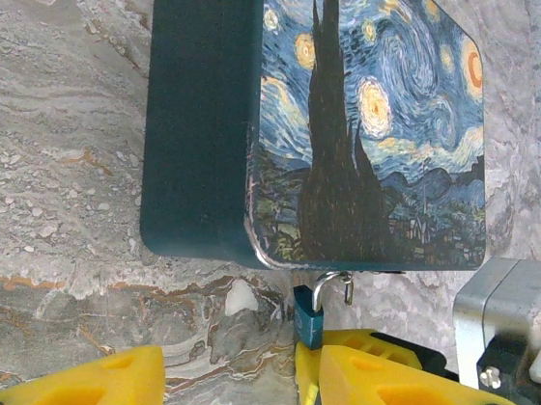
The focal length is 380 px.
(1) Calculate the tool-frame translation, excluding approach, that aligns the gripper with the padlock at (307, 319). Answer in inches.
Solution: right by 1.3 in; down by 2.2 in
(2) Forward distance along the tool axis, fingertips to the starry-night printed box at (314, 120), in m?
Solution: about 0.054 m
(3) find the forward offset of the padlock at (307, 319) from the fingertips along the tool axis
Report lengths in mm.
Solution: about 87 mm
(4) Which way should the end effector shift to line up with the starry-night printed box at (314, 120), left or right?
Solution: right
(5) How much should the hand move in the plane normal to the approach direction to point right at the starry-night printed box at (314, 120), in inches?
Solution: right by 0.9 in; up by 2.0 in
